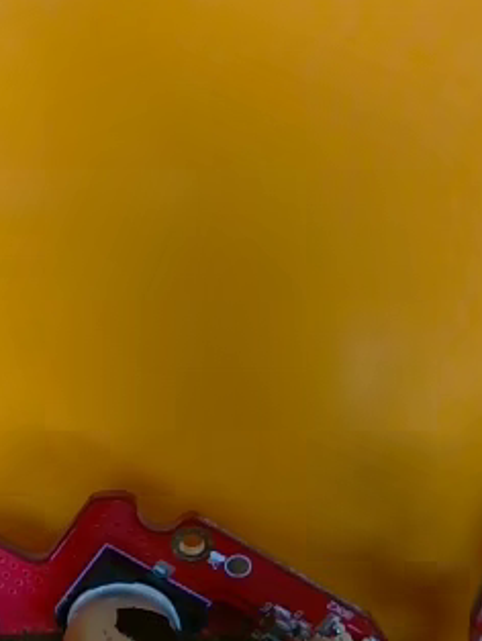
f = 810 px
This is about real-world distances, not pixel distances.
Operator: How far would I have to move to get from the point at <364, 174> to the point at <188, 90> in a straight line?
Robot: Roughly 1.0 inches.
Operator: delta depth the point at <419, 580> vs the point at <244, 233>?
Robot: Roughly 1.2 inches.
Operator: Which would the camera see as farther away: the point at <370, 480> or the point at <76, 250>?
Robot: The point at <370, 480>.
